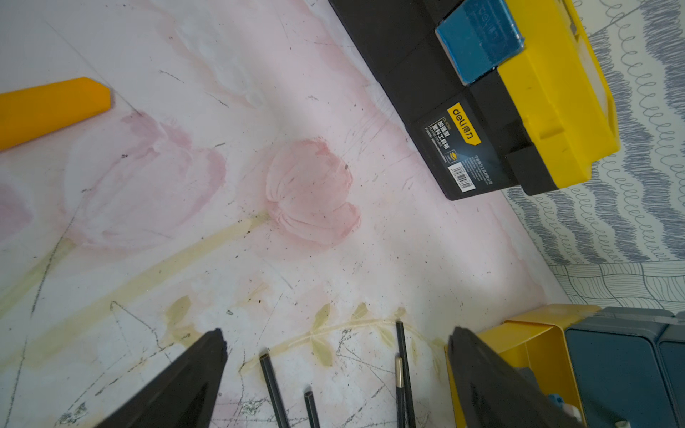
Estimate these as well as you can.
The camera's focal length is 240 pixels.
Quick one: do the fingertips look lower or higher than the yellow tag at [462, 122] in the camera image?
lower
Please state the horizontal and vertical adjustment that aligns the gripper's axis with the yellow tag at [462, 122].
right by 0.154 metres; up by 0.043 metres
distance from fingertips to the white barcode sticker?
0.309 metres
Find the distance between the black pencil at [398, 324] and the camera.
0.268 metres
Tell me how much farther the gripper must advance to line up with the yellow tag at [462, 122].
0.247 metres
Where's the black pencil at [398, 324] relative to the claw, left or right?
right
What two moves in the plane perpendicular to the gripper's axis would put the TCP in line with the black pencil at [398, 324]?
right by 0.068 metres; down by 0.141 metres
